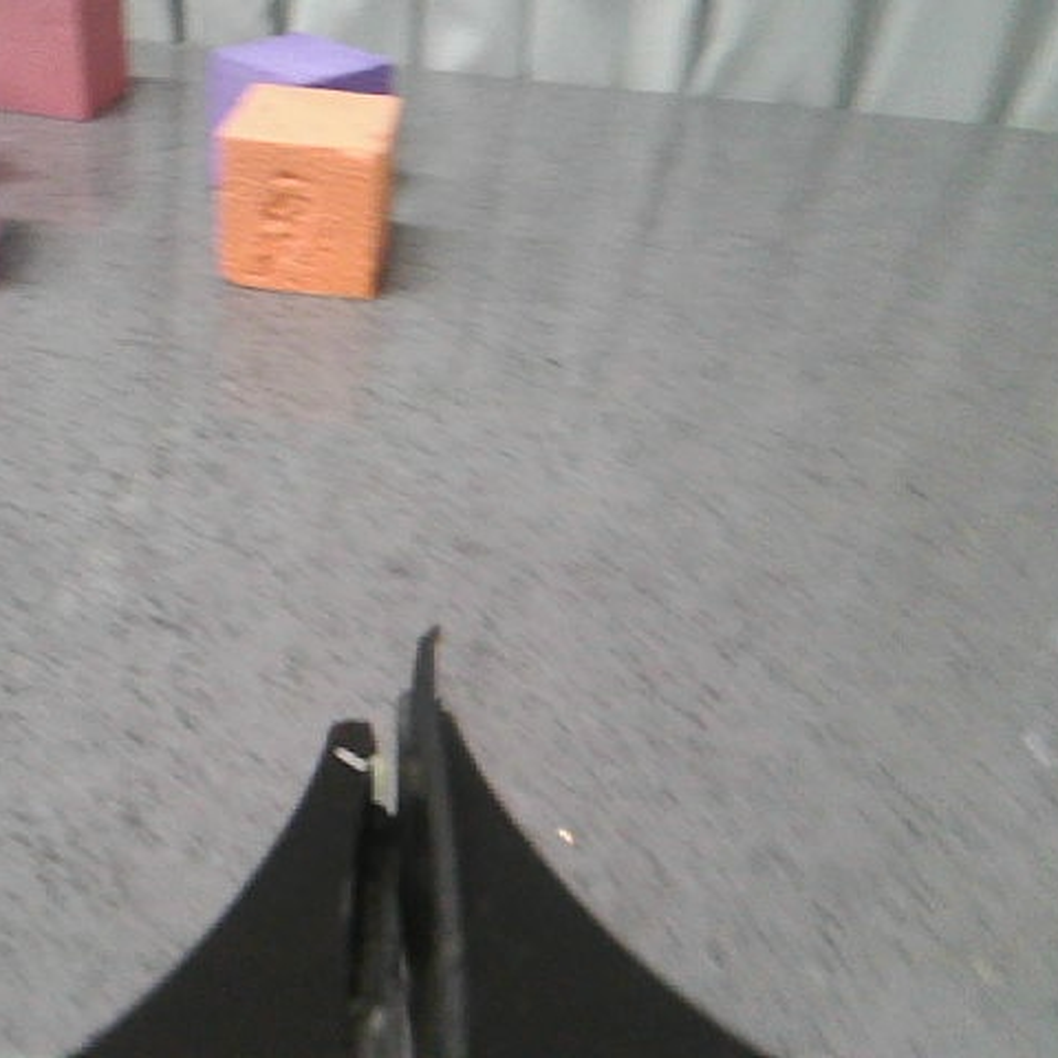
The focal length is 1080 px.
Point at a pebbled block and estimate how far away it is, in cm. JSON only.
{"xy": [305, 153], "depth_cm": 38.8}
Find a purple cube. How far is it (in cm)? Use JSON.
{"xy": [305, 60], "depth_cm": 46.6}
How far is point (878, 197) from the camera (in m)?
0.54
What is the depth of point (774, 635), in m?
0.28
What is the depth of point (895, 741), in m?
0.25
